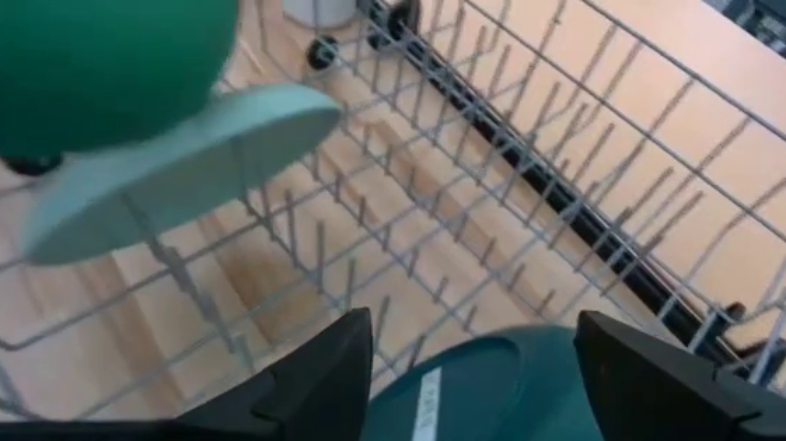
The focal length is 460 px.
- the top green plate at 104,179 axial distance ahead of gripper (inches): 3.8
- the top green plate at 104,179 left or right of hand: left
